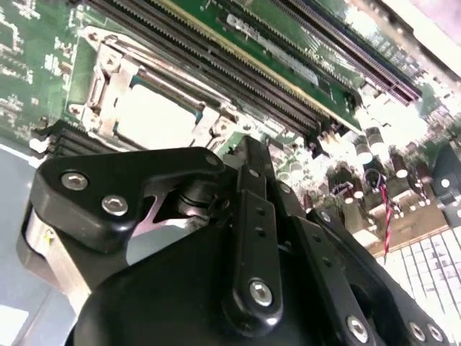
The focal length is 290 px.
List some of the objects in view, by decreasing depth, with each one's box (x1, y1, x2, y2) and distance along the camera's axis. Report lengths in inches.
1. cylindrical capacitor: [303, 192, 313, 213]; 8.1 in
2. cylindrical capacitor: [278, 172, 291, 185]; 7.8 in
3. cylindrical capacitor: [343, 190, 354, 205]; 7.4 in
4. cylindrical capacitor: [353, 177, 364, 199]; 7.3 in
5. cylindrical capacitor: [290, 161, 304, 182]; 7.2 in
6. cylindrical capacitor: [415, 161, 432, 184]; 6.6 in
7. cylindrical capacitor: [390, 153, 408, 178]; 6.5 in
8. cylindrical capacitor: [354, 136, 372, 165]; 6.4 in
9. green circuit board: [0, 0, 459, 150]; 6.4 in
10. cylindrical capacitor: [365, 127, 387, 155]; 6.2 in
11. black memory slot: [89, 0, 324, 136]; 5.8 in
12. black memory slot: [270, 0, 421, 105]; 4.5 in
13. green RAM module: [151, 0, 359, 132]; 4.2 in

